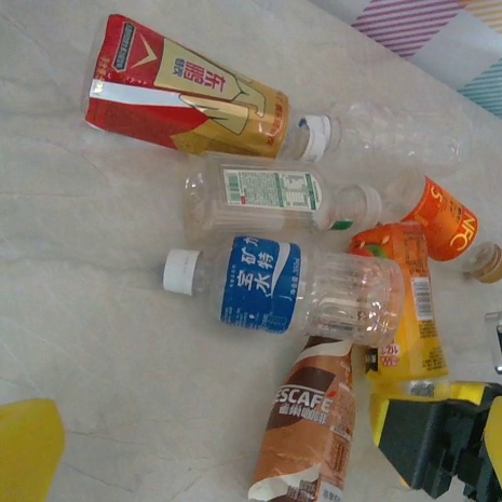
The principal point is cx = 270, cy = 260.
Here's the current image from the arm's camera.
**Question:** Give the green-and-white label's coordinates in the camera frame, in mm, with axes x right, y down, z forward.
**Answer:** -3, -46, 296

